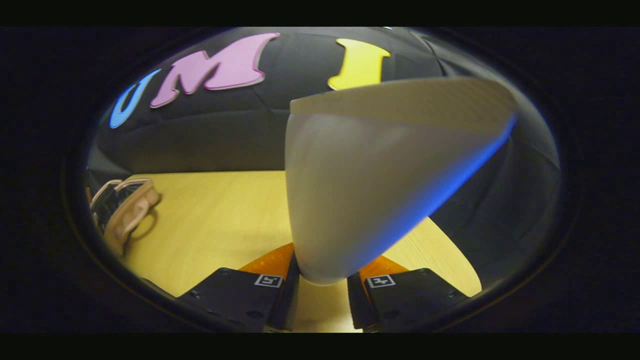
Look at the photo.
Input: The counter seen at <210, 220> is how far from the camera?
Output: I'd say 0.193 meters.
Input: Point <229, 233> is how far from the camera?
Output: I'd say 0.178 meters.
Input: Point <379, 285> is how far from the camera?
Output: I'd say 0.062 meters.
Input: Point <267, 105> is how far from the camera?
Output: I'd say 0.296 meters.
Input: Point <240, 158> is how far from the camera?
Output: I'd say 0.392 meters.
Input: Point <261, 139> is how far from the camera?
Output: I'd say 0.366 meters.
